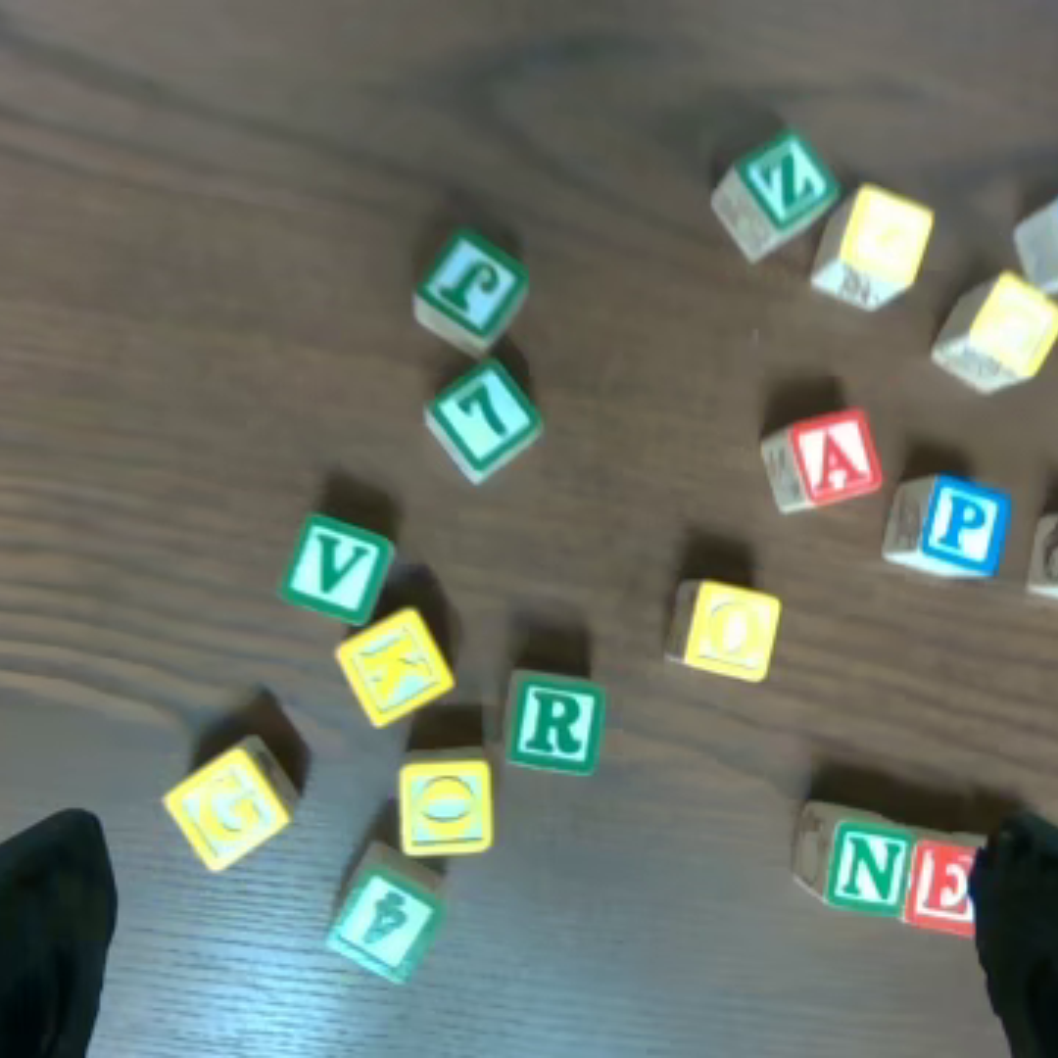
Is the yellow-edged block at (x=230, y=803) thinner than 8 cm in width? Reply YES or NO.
YES
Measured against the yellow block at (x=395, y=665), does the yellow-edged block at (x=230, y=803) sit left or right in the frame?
Left
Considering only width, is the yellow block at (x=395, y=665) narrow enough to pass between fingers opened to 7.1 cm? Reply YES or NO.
YES
